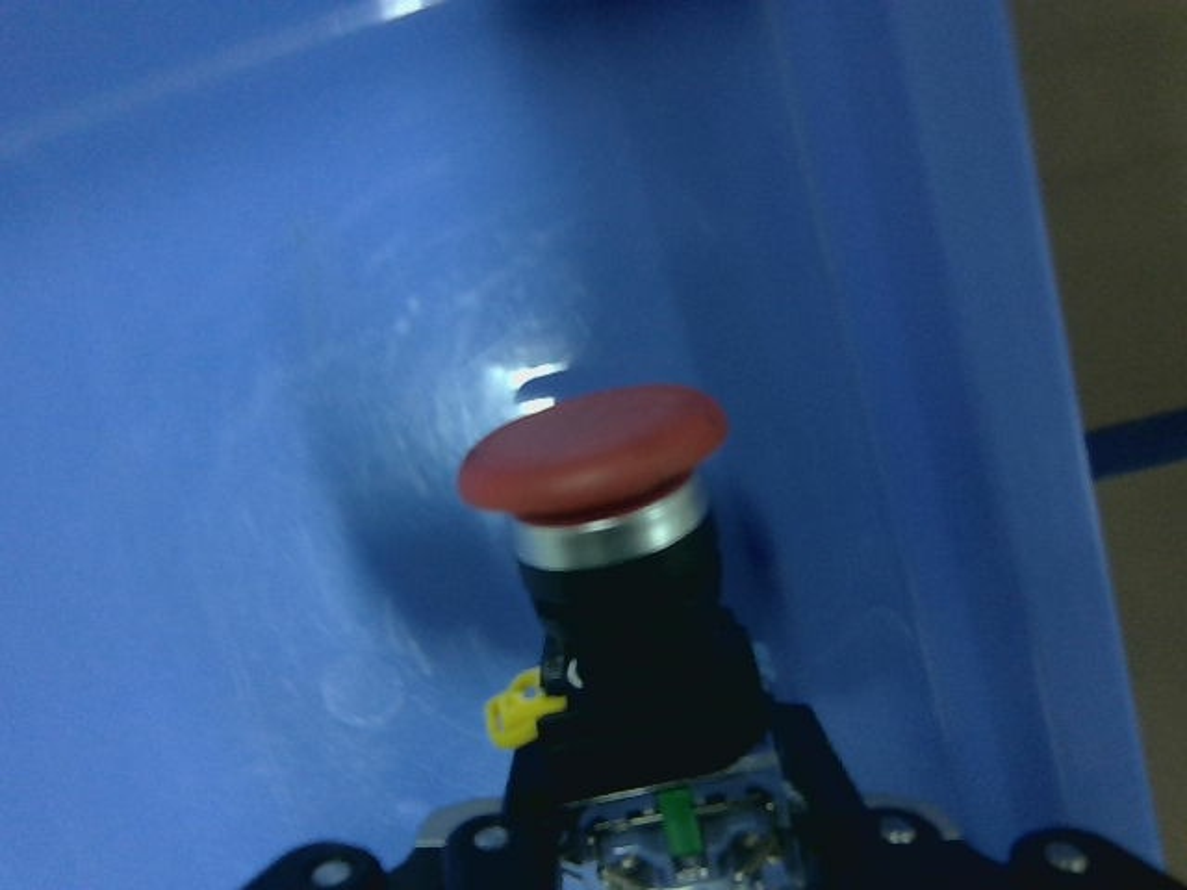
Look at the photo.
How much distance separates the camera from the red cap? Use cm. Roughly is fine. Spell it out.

Eleven centimetres

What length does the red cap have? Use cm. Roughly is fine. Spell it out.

Four centimetres

